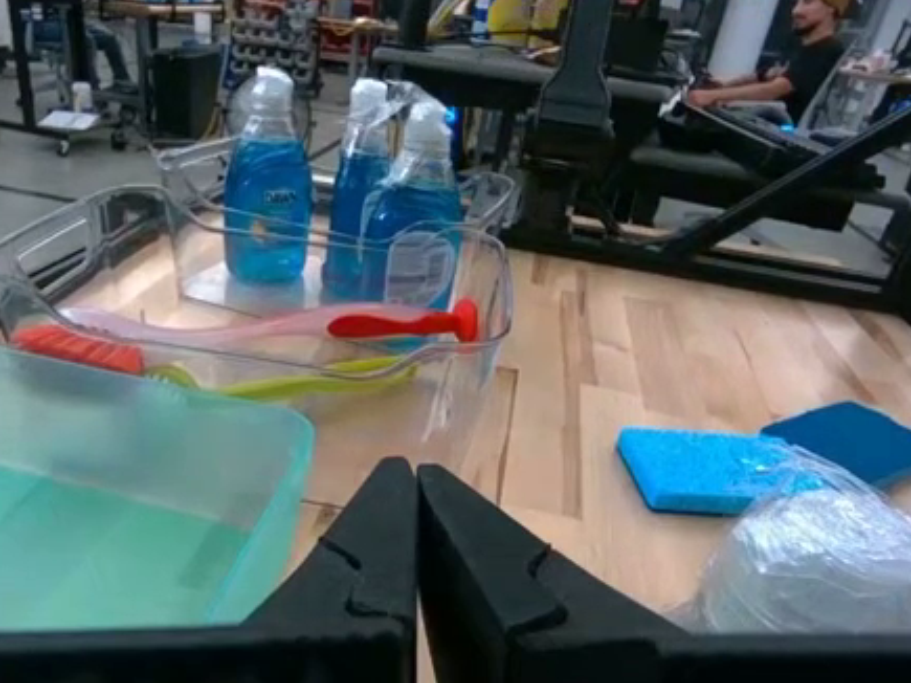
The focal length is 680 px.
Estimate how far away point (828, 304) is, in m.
0.647
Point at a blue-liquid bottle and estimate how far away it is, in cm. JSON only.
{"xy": [267, 181], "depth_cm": 54.6}
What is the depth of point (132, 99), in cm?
368.9
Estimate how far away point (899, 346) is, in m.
0.579
